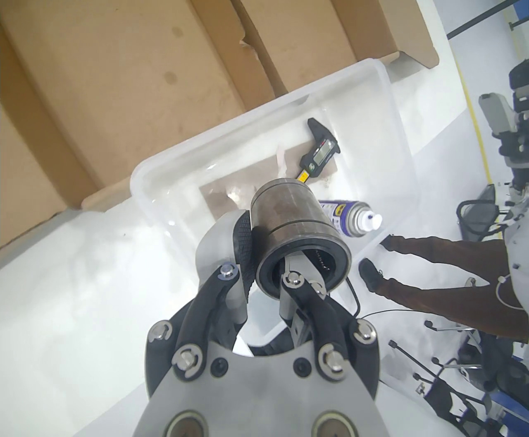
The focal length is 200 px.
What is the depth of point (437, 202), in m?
1.572
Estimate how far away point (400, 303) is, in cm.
109.6
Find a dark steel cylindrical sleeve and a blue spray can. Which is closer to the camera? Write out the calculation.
Dark steel cylindrical sleeve: at (289, 214), depth: about 11.8 cm
Blue spray can: at (342, 216), depth: about 22.7 cm
Depths: 11.8 < 22.7
Answer: dark steel cylindrical sleeve
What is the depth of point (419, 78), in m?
0.381
